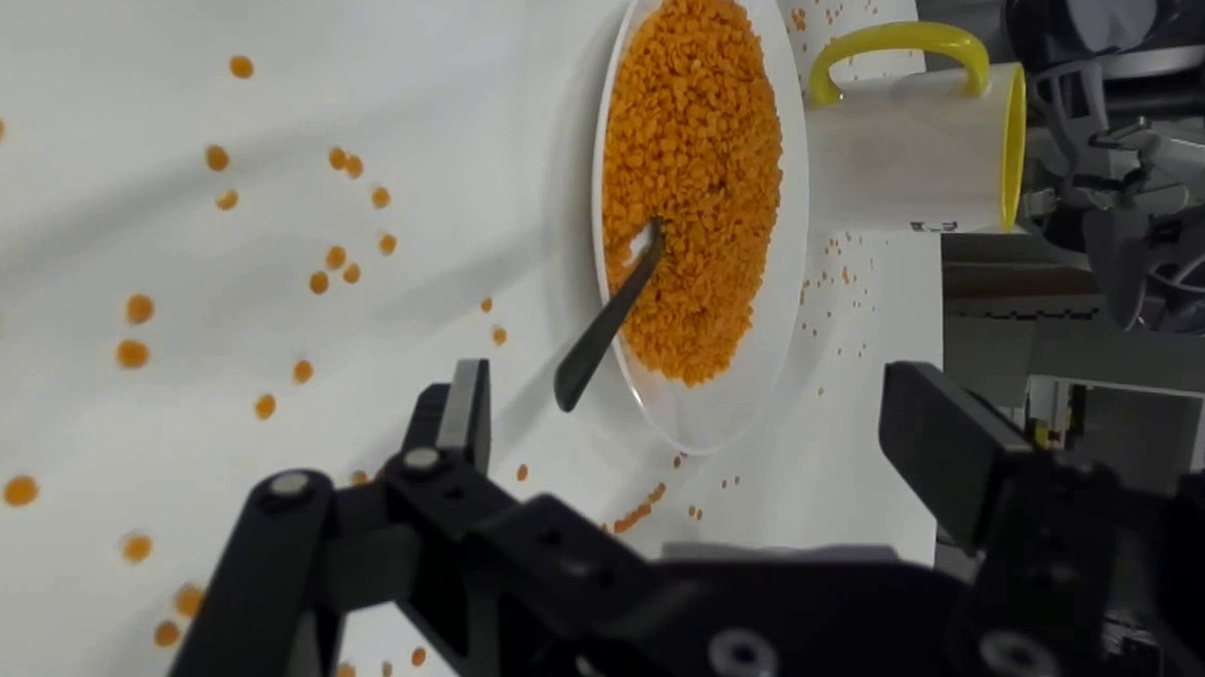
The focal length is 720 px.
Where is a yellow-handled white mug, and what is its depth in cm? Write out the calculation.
Pixel: (905, 160)
Edge pixels: (915, 21), (915, 230)
Apparent span = 230 - 21 = 209 px
Real span ≈ 9.9 cm
Distance = focal length × real span / apparent span = 720 × 9.9 / 209 = 34.1 cm
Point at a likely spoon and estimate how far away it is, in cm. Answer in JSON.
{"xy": [604, 334], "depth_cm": 19.4}
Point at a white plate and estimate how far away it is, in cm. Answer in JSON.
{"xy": [710, 422], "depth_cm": 28.2}
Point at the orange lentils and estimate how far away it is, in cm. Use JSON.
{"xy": [704, 139], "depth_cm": 24.8}
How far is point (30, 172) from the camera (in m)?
0.108
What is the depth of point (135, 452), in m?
0.122
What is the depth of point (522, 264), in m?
0.202
